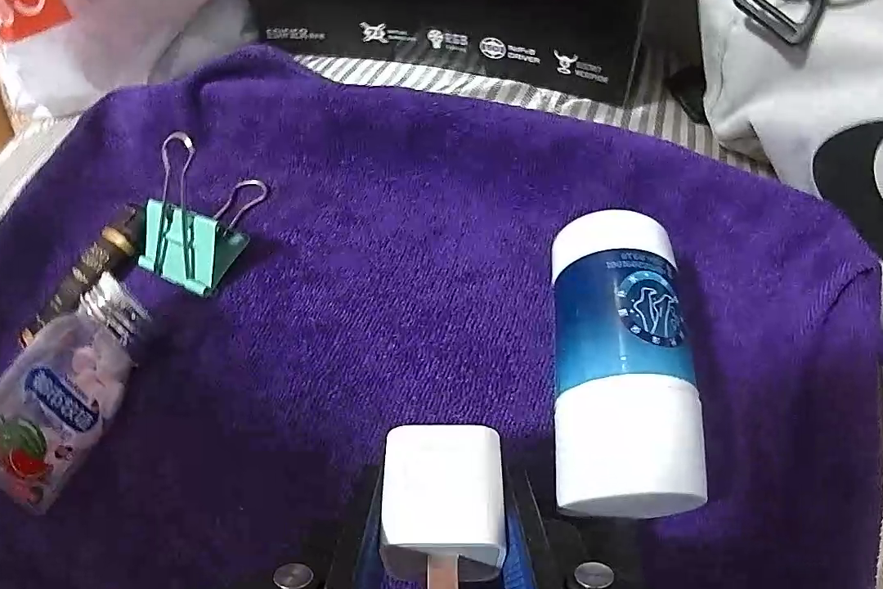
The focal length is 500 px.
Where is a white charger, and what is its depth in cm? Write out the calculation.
Pixel: (443, 484)
Edge pixels: (382, 530), (504, 530)
Size in pixels = 504 − 382 = 122 px
True size ≈ 2.5 cm
Distance from the camera = focal length × true size ÷ size in pixels = 500 × 2.5 ÷ 122 = 10.2 cm
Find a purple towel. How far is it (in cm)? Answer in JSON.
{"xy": [389, 293], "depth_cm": 15.7}
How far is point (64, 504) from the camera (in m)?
0.129
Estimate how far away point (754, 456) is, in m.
0.123
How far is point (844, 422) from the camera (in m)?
0.102
